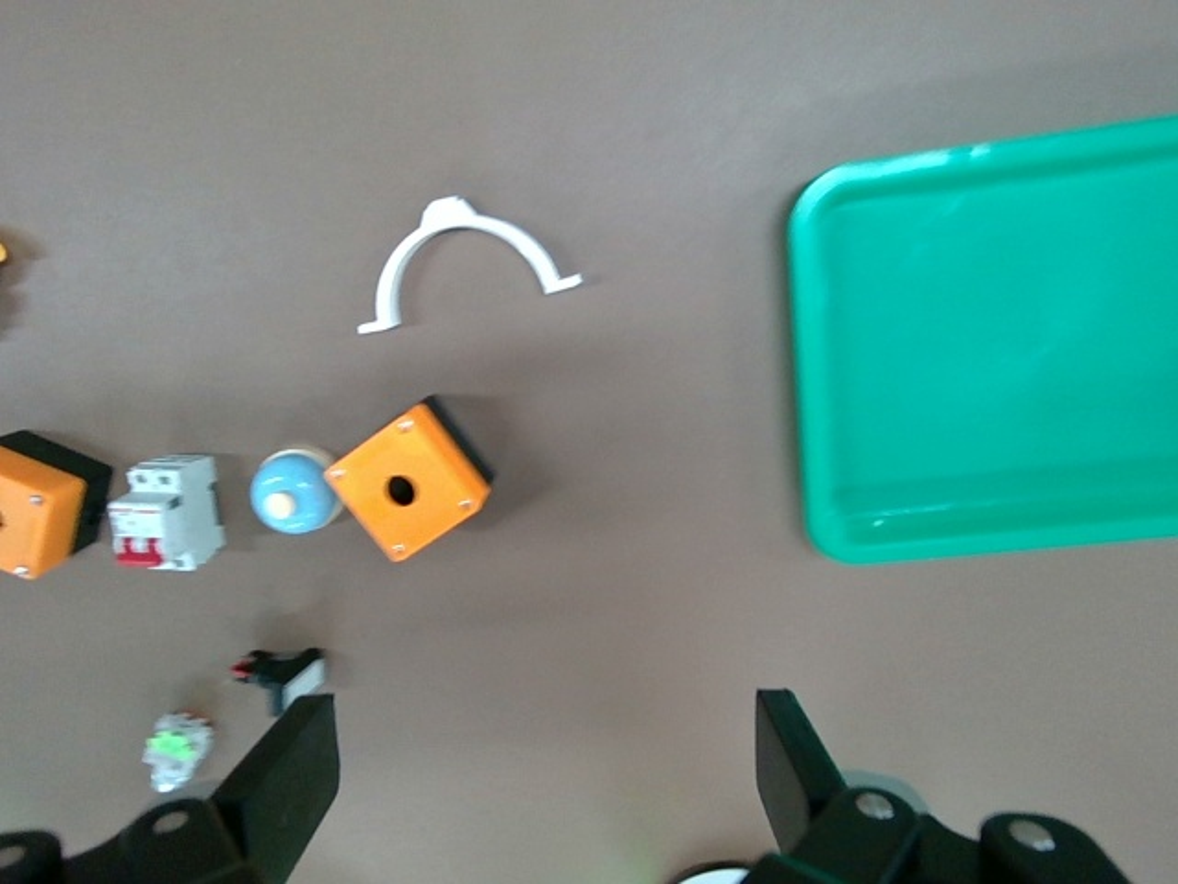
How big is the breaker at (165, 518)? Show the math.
Actual size ≈ 7.9 cm
Edge pixels: (157, 459), (172, 569)
Size in the image = √((172 - 157)² + (569 - 459)²) = 111 px
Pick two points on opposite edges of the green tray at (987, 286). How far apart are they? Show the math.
Actual size ≈ 26.5 cm
Edge pixels: (981, 144), (1004, 550)
Size in the image = √((1004 - 981)² + (550 - 144)²) = 407 px
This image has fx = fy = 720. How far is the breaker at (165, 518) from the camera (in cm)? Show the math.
Depth = focal length · actual size / size in the image = 720 · 7.9 / 111 = 51.2 cm
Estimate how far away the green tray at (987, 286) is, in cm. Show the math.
Depth = focal length · actual size / size in the image = 720 · 26.5 / 407 = 46.9 cm
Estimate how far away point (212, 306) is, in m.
0.502
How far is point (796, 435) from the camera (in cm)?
50.0
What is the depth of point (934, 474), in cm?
50.1
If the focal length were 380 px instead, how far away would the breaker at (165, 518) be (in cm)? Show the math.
Depth = focal length · actual size / size in the image = 380 · 7.9 / 111 = 27.0 cm
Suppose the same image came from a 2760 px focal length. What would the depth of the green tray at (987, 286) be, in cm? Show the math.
Depth = focal length · actual size / size in the image = 2760 · 26.5 / 407 = 179.7 cm
